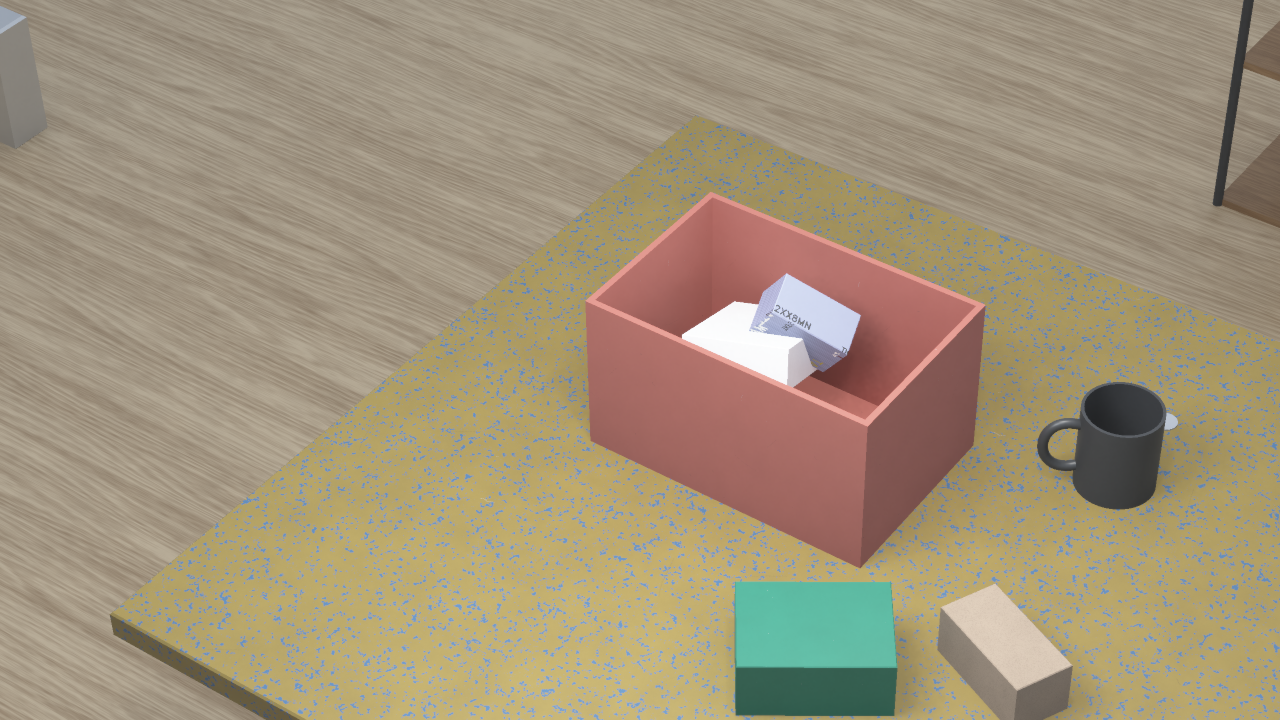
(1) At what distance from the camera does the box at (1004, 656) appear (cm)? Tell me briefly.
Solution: 225 centimetres from the camera.
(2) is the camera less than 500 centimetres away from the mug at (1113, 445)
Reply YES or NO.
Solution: YES
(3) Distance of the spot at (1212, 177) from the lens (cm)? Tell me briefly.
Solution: It's roughly 396 centimetres from the lens.
